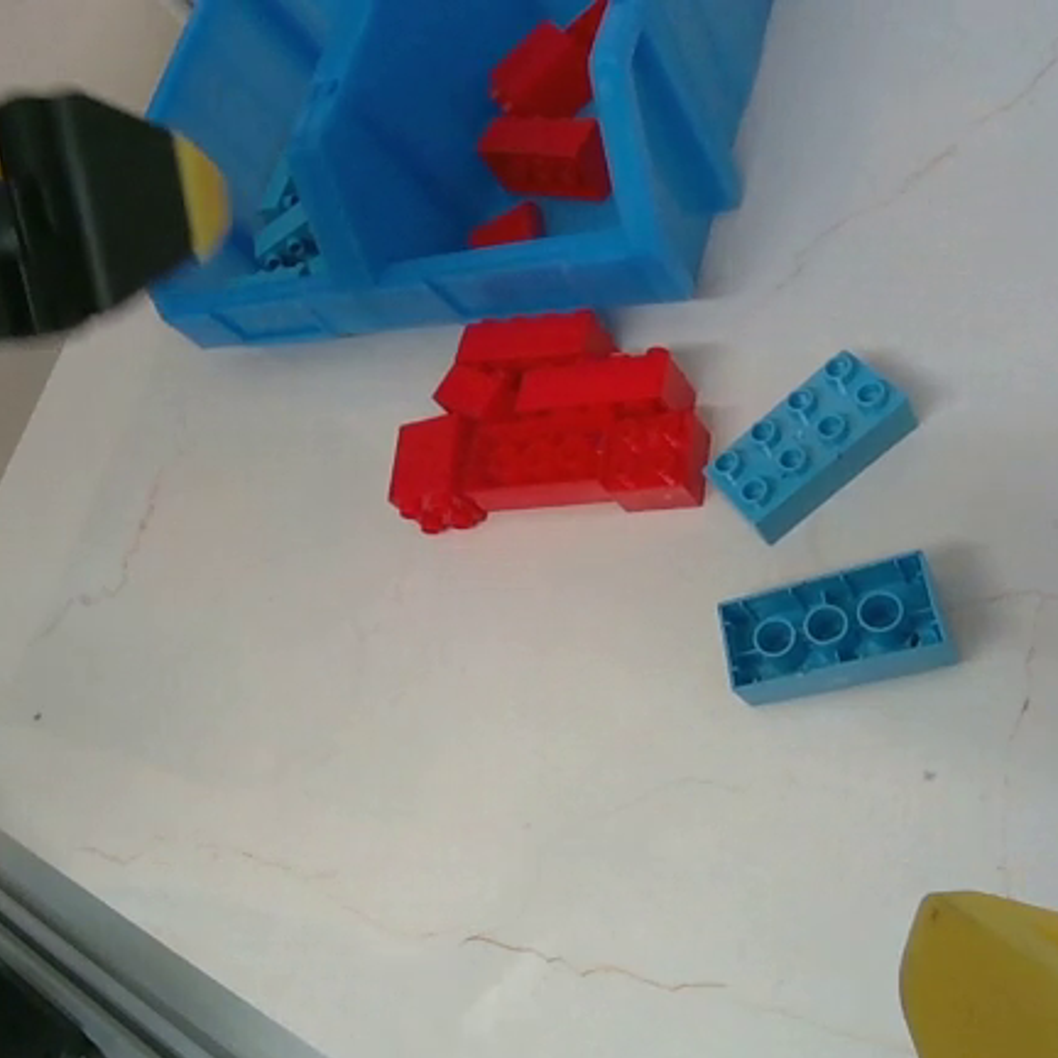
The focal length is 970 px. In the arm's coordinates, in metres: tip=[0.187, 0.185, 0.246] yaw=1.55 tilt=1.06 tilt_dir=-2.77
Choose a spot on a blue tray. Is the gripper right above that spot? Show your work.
Blue tray: at (361, 91)
Where the gripper would land: (900, 1025)
Offset right in the picture ≈ -0.124 m
Offset up in the picture ≈ 0.375 m
Picture right, in the arm's axes = (cos(yaw), sin(yaw)) = (cos(1.55), sin(1.55)) = (0.021, 1.000)
Picture up, in the arm's axes = (-sin(yaw), cos(yaw)) = (-1.000, 0.021)
Move = offset right × picture right + offset up × picture up = -0.124 × (0.021, 1.000) + 0.375 × (-1.000, 0.021) = (-0.378, -0.116) m
Target = tip + move = (0.187, 0.185) + (-0.378, -0.116) = (-0.191, 0.069) m
Distance to move = √((-0.378)² + (-0.116)²) = 0.395 m
Lined up (within 0.02 m)? 0.395 ≥ 0.02, so no
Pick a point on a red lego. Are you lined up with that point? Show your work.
Red lego: at (542, 157)
Where the gripper would land: (900, 1025)
Offset right in the picture ≈ -0.072 m
Offset up in the picture ≈ 0.365 m
Picture right, in the arm's axes = (cos(yaw), sin(yaw)) = (cos(1.55), sin(1.55)) = (0.021, 1.000)
Picture up, in the arm's axes = (-sin(yaw), cos(yaw)) = (-1.000, 0.021)
Move = offset right × picture right + offset up × picture up = -0.072 × (0.021, 1.000) + 0.365 × (-1.000, 0.021) = (-0.367, -0.064) m
Target = tip + move = (0.187, 0.185) + (-0.367, -0.064) = (-0.180, 0.121) m
Distance to move = √((-0.367)² + (-0.064)²) = 0.373 m
Lined up (within 0.02 m)? 0.373 ≥ 0.02, so no
